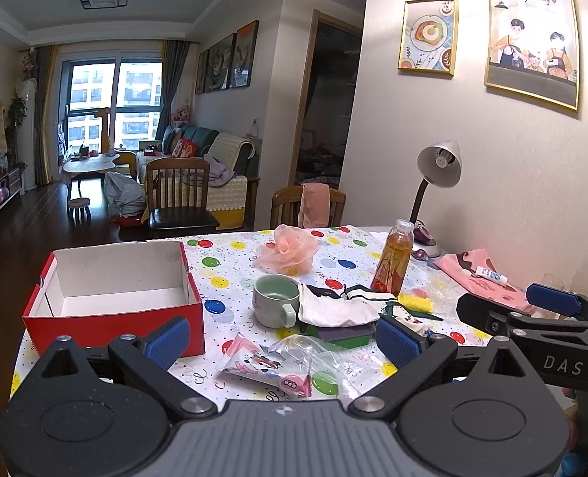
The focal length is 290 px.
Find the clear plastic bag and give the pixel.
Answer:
(306, 351)

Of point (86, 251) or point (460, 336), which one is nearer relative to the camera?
point (86, 251)

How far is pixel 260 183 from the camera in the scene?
7.871 feet

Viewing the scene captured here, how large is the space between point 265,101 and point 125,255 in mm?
2019

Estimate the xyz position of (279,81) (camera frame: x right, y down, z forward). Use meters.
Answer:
(-0.107, -1.252, 2.108)

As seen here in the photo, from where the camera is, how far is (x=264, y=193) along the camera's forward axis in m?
2.458

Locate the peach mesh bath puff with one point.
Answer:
(286, 253)

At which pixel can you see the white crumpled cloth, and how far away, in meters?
(333,310), 0.518 meters

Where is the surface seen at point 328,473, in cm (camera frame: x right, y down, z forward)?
(0.6, 4.0, 3.9)

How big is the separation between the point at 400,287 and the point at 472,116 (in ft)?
2.423

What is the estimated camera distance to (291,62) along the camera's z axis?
207.6 cm

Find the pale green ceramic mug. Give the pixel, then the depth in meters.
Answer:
[276,304], 0.474 meters

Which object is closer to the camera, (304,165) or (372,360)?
(372,360)

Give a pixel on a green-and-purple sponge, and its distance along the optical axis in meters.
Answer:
[345,334], 0.475 meters

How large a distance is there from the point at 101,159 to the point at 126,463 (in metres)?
3.964

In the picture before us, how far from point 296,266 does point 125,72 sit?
4.846 meters

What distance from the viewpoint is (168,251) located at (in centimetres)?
53.1

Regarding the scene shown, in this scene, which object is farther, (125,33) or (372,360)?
(125,33)

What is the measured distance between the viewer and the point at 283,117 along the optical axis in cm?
226.3

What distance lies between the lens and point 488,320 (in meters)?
0.137

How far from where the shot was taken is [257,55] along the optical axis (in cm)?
221.9

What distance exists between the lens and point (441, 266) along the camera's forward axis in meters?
0.850
